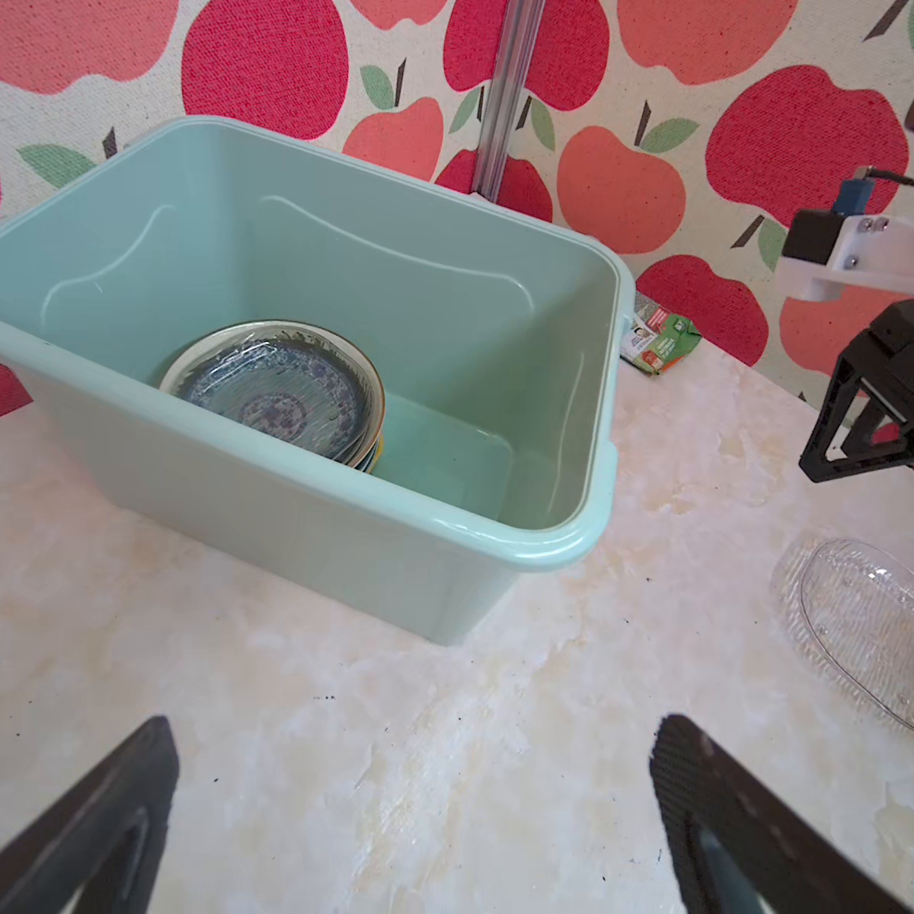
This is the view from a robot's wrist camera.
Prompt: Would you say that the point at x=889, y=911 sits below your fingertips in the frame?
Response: yes

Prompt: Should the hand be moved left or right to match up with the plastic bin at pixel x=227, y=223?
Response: left

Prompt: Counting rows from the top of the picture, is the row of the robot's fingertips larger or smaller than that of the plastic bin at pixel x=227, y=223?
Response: larger

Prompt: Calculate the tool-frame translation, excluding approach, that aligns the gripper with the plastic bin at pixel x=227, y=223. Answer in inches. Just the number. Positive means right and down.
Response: [-6.1, -2.1]

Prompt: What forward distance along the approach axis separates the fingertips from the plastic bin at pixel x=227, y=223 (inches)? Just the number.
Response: 16.1

